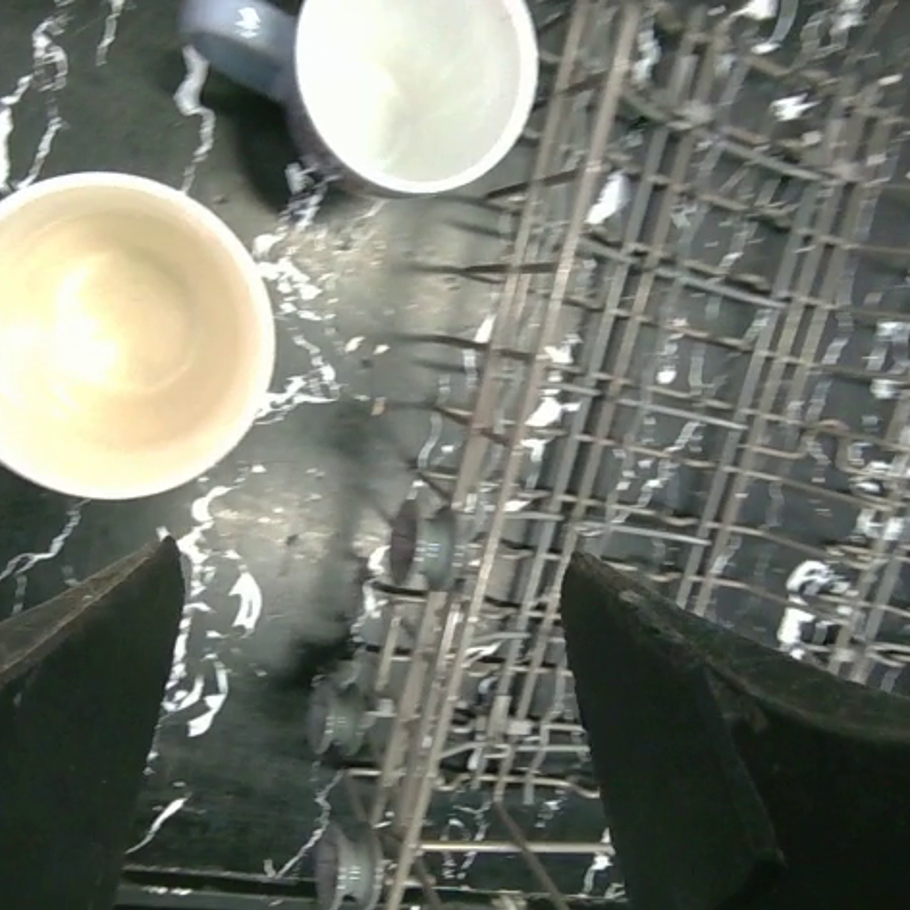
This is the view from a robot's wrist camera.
State whether the fingertips appear to the right or left of the tan cup in the image. Answer: right
Quick check: is the dish rack at pixel (741, 390) left or right of the hand in the frame? Answer: right
Is the tan cup farther from or closer to the camera than the dish rack at pixel (741, 390)? State which. Answer: closer
